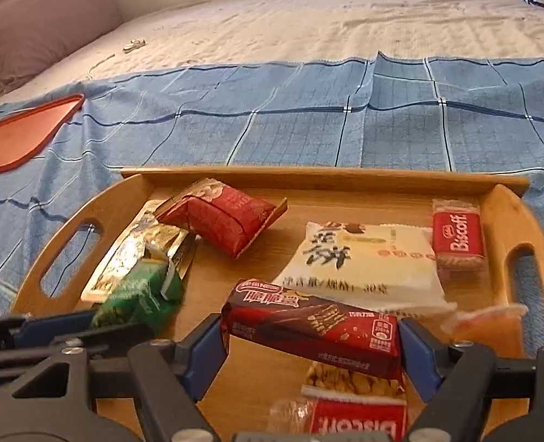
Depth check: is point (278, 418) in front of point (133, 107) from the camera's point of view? Yes.
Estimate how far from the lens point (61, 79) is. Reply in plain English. Point (61, 79) lies at roughly 97.0 centimetres from the camera.
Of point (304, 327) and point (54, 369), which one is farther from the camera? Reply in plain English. Measured from the camera, the farther of point (54, 369) and point (304, 327) is point (304, 327).
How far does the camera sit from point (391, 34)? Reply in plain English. From where the picture was taken, point (391, 34) is about 69.6 centimetres away.
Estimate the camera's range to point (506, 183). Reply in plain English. The camera is separated from point (506, 183) by 27.9 centimetres.
